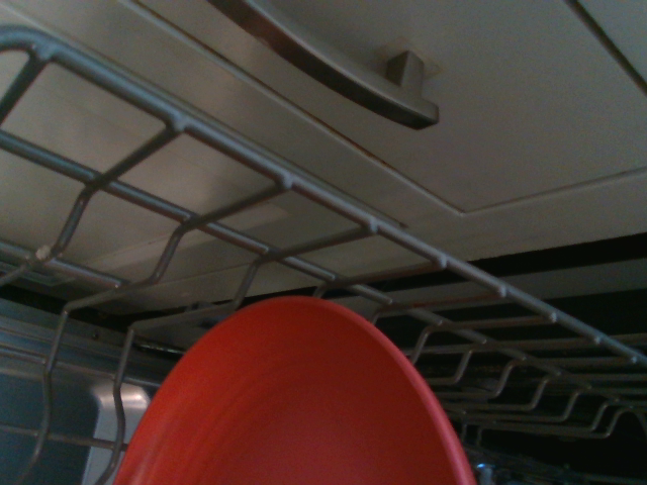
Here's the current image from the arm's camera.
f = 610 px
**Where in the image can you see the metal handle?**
(334, 64)

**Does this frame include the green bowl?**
nope

